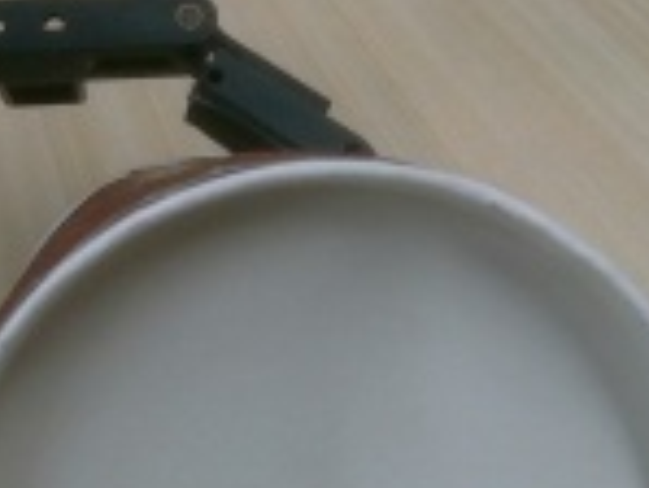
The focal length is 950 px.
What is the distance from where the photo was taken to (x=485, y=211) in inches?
2.84

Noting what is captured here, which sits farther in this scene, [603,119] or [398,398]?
[603,119]

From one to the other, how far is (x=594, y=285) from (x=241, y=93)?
0.101 meters

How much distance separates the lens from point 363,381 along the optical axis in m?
0.074

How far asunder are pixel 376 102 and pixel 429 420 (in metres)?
0.224

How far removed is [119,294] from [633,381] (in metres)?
0.040

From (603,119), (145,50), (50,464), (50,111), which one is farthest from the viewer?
(50,111)

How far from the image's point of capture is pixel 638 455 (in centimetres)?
7.6

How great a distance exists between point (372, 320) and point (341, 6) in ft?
0.863

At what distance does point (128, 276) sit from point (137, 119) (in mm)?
239

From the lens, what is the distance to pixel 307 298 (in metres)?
0.073

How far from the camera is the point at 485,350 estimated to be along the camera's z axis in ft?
0.247

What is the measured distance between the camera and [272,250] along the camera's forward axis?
0.237ft

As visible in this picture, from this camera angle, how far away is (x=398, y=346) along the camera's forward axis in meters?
0.074

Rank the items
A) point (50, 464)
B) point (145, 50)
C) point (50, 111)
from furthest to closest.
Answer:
1. point (50, 111)
2. point (145, 50)
3. point (50, 464)

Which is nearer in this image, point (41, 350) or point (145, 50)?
point (41, 350)

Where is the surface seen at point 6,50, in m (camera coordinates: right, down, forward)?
(-0.054, -0.033, 0.156)

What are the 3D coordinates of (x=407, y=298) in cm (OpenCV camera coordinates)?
(0.6, 0.4, 7.4)

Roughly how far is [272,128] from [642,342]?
101mm

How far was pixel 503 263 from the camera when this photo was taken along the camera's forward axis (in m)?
0.074

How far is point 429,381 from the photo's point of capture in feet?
0.245

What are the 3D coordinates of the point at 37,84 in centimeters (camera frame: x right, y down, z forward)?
(-5.2, -2.9, 16.8)

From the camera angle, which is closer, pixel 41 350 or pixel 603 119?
pixel 41 350
